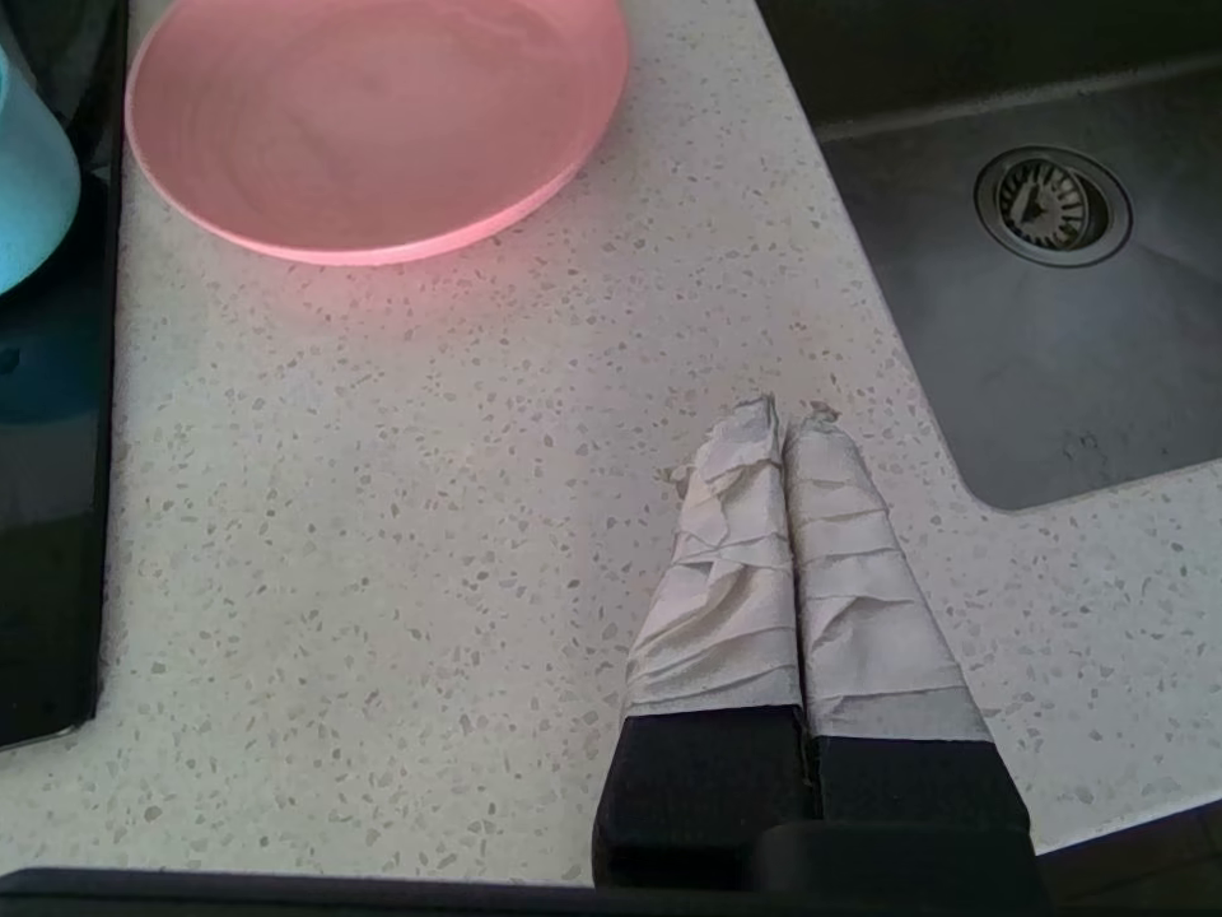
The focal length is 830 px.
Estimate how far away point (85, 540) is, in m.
0.27
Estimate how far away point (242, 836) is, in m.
0.24
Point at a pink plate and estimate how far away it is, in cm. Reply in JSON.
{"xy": [359, 129], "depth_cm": 36.0}
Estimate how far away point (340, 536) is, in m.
0.28
